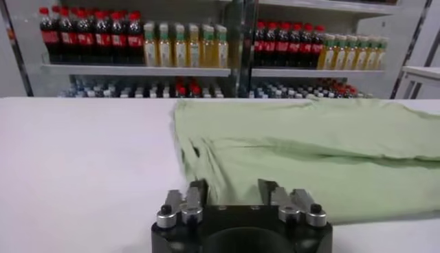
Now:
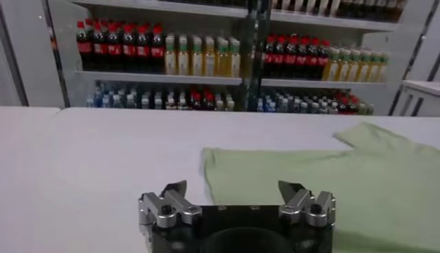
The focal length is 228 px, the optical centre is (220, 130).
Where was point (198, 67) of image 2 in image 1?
[182, 58]
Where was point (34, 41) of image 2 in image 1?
out of view
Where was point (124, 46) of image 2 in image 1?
[97, 35]
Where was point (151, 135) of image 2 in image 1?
[104, 130]
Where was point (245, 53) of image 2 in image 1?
[233, 42]
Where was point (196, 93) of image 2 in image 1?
[181, 87]
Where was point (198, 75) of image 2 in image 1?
[182, 67]
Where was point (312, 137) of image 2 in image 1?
[316, 126]
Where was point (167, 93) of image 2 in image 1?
[149, 88]
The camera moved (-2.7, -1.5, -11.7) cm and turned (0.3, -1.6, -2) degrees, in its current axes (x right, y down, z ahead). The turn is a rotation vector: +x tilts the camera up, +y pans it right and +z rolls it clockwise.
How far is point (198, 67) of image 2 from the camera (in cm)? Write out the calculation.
Same point in image 1: (182, 58)
Lens distortion: small
Without the rotation = (182, 58) rotated by (-0.3, 1.6, 2) degrees = (191, 58)
Shift in y = 58 - 67 = -9 px, too small to triangulate
Estimated depth ≈ 126.8 cm
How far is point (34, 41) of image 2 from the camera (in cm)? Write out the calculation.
Same point in image 1: out of view, so can't triangulate
Estimated depth ≈ 159.2 cm
